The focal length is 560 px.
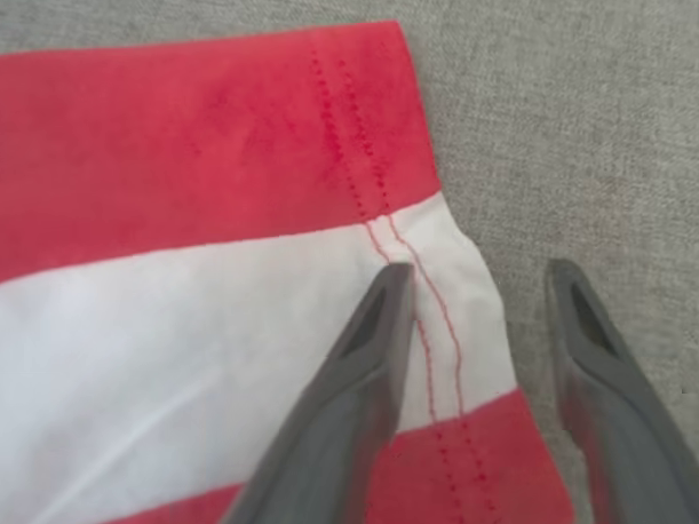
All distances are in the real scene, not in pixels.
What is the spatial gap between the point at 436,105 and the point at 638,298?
0.06m

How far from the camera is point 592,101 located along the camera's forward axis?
11.3cm

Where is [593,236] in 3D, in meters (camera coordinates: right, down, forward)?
(0.049, -0.005, 0.107)

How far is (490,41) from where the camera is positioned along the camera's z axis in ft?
0.40

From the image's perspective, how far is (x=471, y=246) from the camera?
0.11m

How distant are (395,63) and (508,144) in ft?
0.10

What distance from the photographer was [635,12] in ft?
0.37

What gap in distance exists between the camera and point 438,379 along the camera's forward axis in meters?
0.11

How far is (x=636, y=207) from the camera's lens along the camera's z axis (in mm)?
105

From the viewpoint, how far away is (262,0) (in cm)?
14.0

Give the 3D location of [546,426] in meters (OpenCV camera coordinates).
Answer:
(0.039, 0.033, 0.106)

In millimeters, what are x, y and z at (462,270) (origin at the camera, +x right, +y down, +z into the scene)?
(23, 2, 115)

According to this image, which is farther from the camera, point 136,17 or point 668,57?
point 136,17

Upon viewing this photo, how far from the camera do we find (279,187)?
119mm

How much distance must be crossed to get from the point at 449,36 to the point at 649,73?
0.05 m

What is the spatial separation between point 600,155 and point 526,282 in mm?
32

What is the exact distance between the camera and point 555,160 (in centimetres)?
11.2

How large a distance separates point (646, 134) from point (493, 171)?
3.4 centimetres

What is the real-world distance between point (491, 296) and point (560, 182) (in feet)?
0.09
